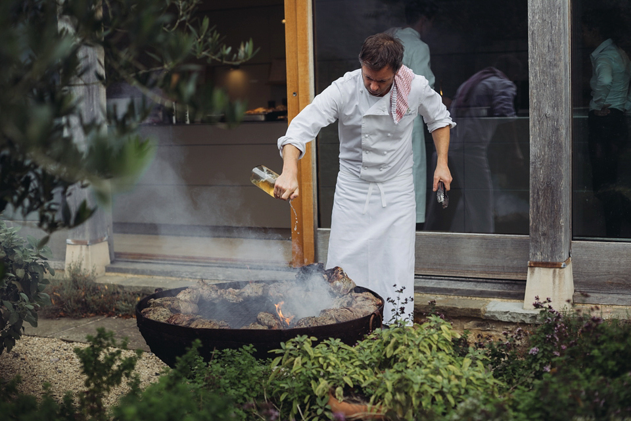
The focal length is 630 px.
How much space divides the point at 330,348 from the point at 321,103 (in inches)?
58.3

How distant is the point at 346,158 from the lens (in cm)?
370

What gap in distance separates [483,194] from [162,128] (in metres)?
4.52

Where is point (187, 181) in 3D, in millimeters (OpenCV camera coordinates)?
(-1613, -369, 7930)

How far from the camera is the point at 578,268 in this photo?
4.20m

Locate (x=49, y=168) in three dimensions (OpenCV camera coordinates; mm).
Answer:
(-555, -87, 1312)

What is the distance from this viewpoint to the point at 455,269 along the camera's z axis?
4645mm

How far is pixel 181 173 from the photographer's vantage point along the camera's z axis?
8023mm

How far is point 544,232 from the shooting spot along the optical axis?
3977mm

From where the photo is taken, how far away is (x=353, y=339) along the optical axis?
273 cm

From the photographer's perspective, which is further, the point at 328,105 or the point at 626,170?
the point at 626,170

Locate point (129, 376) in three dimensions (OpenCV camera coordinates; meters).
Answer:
(-0.67, 0.60, 2.27)

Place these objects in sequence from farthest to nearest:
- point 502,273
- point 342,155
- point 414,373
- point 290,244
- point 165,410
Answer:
point 290,244 > point 502,273 > point 342,155 > point 414,373 > point 165,410

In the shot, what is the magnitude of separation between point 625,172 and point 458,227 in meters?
1.18

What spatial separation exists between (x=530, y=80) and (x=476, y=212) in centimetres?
113

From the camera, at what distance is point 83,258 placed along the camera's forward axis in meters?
5.50

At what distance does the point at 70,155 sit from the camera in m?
1.22

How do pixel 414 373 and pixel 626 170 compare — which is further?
pixel 626 170

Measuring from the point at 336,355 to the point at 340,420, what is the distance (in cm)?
41

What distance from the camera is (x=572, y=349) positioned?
89.7 inches

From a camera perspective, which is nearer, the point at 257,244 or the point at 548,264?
the point at 548,264

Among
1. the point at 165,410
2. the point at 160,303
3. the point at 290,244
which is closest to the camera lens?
the point at 165,410

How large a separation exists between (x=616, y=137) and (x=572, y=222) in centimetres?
62
